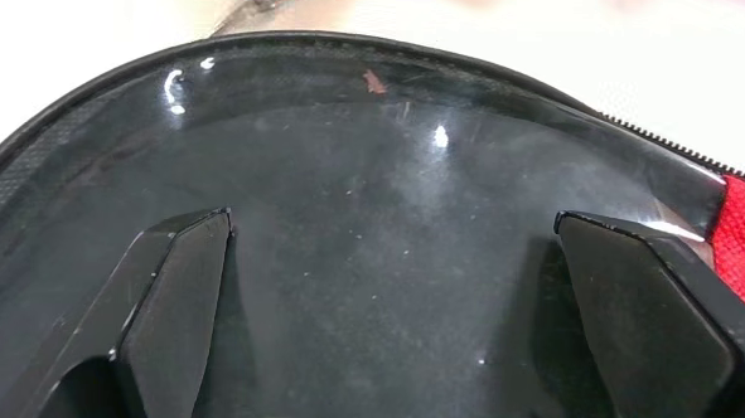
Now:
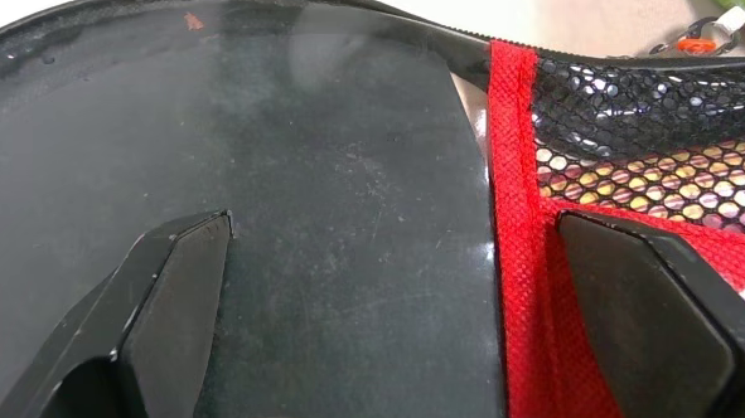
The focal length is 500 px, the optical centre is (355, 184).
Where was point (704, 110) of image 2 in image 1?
out of view
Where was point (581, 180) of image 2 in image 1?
hidden
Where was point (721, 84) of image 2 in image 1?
out of view
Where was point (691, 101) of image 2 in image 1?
out of view
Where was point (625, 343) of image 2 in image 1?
on the gripper
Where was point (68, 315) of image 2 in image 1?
on the gripper
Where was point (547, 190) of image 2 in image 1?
hidden
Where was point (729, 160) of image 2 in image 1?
out of view
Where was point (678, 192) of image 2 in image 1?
out of view
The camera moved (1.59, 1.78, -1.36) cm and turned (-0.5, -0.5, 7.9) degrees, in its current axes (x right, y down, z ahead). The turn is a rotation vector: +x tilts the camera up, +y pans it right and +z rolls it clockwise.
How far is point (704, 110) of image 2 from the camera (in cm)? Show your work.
Match in image 1: out of view, so can't triangulate
Depth by eye ~ 11.4 cm
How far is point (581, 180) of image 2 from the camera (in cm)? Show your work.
Match in image 1: hidden, so can't triangulate
Depth by eye ~ 11.3 cm
